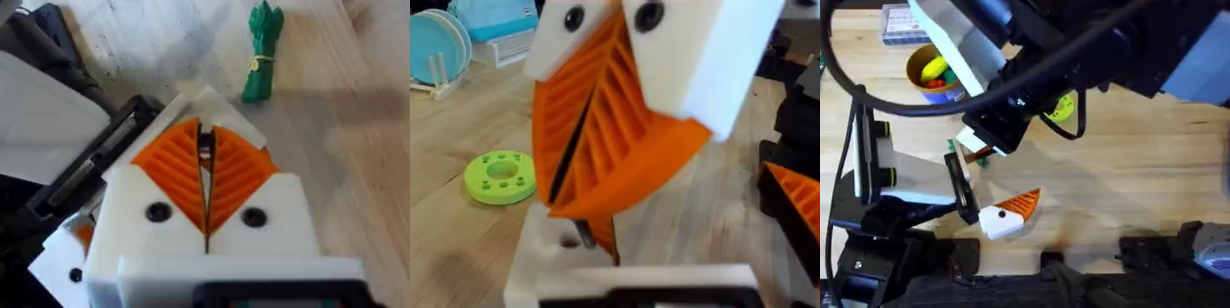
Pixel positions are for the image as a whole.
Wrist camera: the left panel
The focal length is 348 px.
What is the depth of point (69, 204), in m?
0.227
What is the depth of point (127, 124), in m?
0.209
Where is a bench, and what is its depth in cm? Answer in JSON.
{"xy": [345, 147], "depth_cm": 36.3}
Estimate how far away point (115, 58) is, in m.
0.410
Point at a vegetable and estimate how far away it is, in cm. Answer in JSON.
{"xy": [262, 51], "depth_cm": 35.4}
